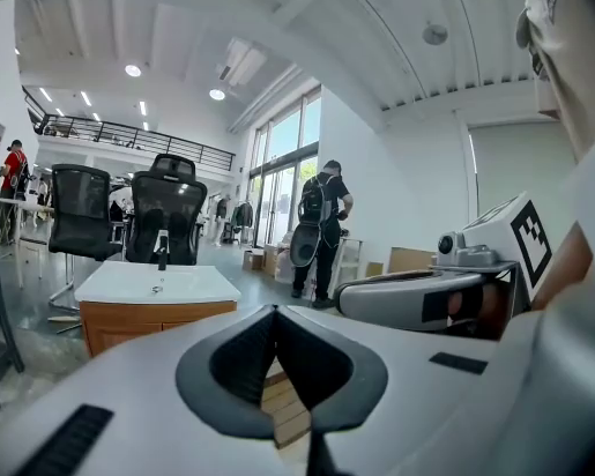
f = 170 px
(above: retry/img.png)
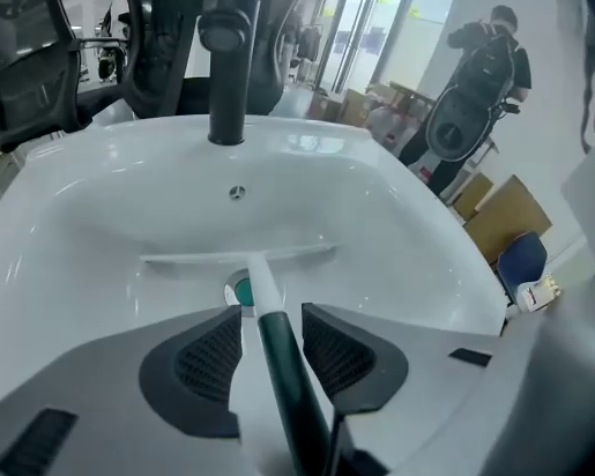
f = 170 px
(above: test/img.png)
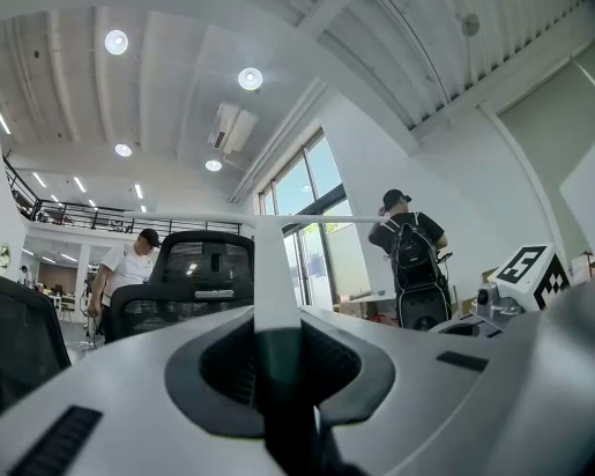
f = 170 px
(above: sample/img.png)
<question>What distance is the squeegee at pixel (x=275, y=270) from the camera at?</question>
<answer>0.10 m</answer>
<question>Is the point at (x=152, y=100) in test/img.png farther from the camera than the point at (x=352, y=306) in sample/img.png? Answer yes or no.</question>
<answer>No</answer>
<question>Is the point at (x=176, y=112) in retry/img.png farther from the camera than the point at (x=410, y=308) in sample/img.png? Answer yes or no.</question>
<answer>Yes</answer>
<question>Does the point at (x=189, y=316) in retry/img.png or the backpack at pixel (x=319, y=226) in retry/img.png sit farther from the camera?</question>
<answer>The backpack at pixel (x=319, y=226) in retry/img.png</answer>
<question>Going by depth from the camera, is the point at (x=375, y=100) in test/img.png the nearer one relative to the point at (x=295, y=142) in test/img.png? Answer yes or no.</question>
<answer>No</answer>
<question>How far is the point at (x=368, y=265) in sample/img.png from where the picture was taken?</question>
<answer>2.55 m</answer>
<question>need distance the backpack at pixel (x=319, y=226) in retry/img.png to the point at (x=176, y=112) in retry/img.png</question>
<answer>6.32 m</answer>
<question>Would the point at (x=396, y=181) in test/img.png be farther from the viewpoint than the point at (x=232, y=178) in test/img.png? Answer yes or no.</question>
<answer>Yes</answer>
